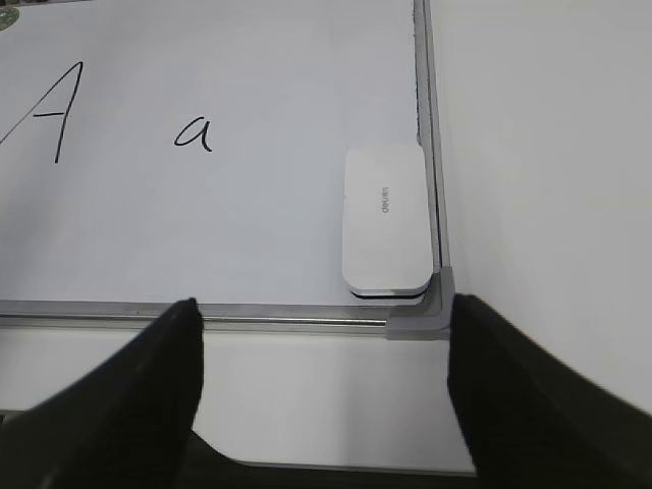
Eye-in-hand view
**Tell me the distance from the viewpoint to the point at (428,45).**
19.5 inches

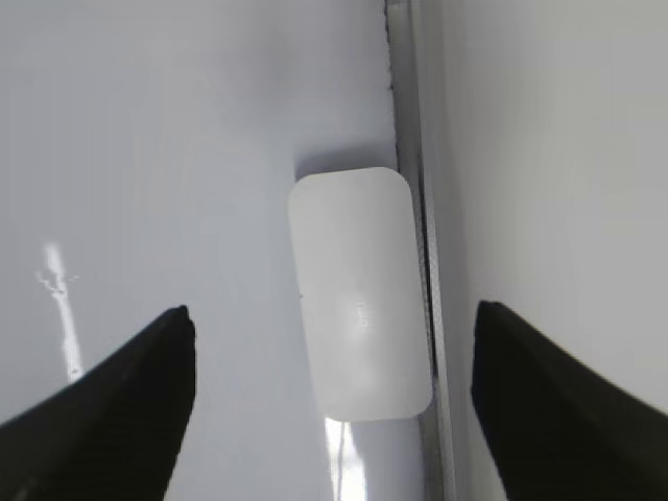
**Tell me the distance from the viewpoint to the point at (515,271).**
11.1 inches

